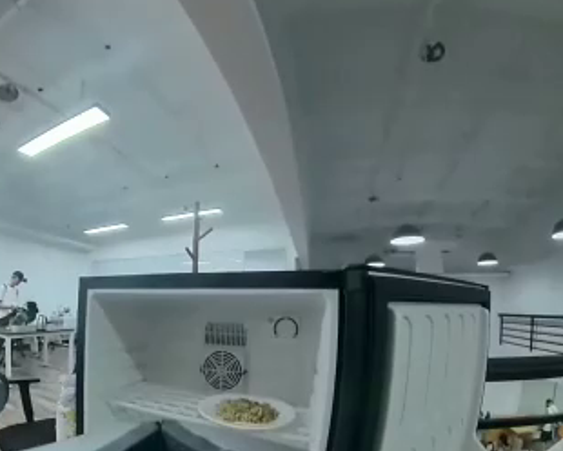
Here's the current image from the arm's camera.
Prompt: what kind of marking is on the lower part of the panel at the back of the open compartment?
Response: a round vent pattern of slots

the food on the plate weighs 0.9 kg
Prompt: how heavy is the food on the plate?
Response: 0.9 kg

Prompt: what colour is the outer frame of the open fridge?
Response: black

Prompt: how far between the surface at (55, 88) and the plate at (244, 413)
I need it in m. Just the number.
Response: 3.50

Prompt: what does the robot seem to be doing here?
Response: it seems to be putting a plate of food into the fridge or taking it out.

